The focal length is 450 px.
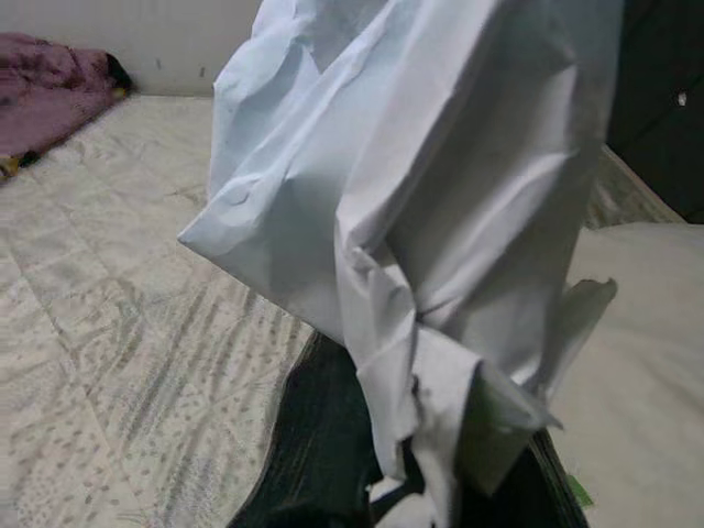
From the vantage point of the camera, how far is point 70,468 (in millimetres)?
428

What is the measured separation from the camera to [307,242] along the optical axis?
70 millimetres

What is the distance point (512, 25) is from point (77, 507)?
49.8 centimetres

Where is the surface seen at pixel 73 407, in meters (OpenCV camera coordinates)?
(-0.298, 0.157, 0.479)

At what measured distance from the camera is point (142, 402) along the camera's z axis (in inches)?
19.04

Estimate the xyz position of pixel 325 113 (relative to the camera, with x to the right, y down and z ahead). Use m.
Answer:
(-0.004, -0.023, 0.072)

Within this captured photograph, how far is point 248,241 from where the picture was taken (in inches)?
2.78

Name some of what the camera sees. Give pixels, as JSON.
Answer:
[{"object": "paper", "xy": [429, 220]}]

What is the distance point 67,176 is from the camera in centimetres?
88.6

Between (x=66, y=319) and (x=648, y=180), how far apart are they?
101.1 cm

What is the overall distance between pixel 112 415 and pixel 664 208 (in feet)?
3.00

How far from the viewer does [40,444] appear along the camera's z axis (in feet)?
1.47

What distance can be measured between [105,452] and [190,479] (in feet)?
0.31

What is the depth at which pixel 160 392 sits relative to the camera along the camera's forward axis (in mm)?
494

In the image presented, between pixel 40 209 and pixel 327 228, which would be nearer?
pixel 327 228

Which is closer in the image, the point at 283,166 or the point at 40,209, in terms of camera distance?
the point at 283,166

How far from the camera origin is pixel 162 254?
68.9 centimetres

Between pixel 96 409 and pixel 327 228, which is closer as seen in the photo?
pixel 327 228
